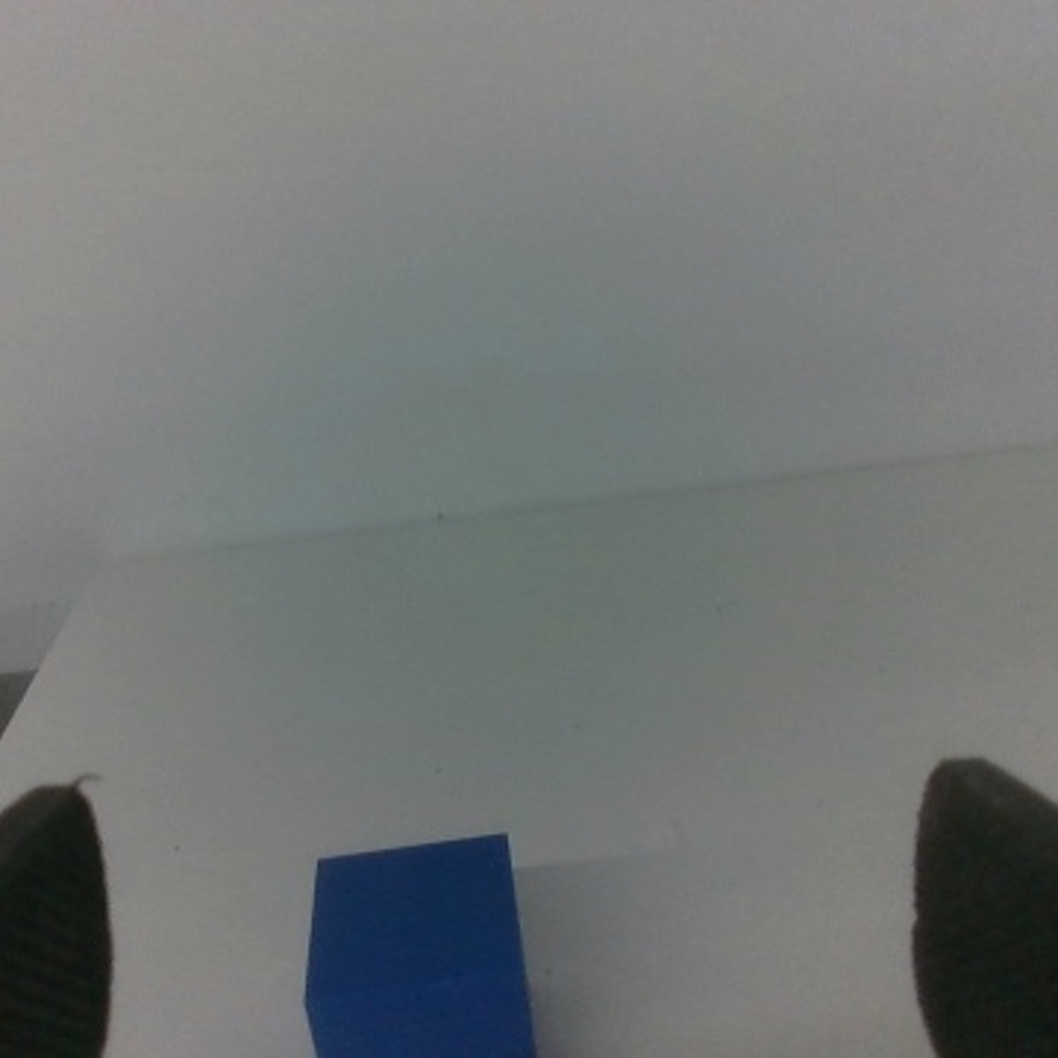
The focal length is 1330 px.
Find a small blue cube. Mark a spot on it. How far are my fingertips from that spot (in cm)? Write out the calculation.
Where the fingertips would meet: pixel (523, 855), depth: about 11.9 cm
Small blue cube: pixel (418, 959), depth: about 30.9 cm
Forward = object depth - fingertip depth = 30.9 - 11.9 = 19.0 cm
Right of the fingertips: about -1.8 cm
Down from the fingertips: about 7.0 cm
Distance = sqrt(forward^2 + right^2 + down^2) = sqrt(19.0^2 + (-1.8)^2 + 7.0^2) = 20.3 cm
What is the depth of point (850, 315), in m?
0.60
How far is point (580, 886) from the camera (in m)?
0.40
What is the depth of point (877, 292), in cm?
60.0
